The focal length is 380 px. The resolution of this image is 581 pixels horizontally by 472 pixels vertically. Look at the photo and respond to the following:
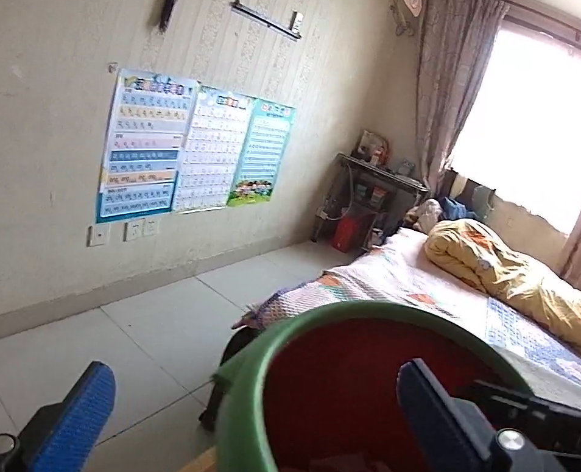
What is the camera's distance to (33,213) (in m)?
1.029

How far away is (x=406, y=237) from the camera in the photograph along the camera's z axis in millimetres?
2056

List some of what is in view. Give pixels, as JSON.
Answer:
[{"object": "red bin", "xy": [359, 416]}]

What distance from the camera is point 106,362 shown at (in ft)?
3.698

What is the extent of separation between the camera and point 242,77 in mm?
1588

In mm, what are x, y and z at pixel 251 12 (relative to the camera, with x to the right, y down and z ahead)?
(-149, -979, 1419)

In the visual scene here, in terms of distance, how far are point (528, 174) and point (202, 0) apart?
2.491 metres

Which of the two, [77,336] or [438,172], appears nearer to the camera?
[77,336]

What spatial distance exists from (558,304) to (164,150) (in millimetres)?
1999

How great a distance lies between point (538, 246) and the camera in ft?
7.981

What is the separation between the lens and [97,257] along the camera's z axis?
4.424ft

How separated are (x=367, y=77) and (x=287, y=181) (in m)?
1.098

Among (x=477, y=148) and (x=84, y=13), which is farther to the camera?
(x=477, y=148)

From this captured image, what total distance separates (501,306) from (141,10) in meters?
1.919

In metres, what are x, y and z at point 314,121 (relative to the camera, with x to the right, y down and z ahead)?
(0.158, -0.720, 2.276)

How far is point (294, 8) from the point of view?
163.6 cm

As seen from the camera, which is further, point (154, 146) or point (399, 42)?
point (399, 42)

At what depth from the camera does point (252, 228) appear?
2.226 meters
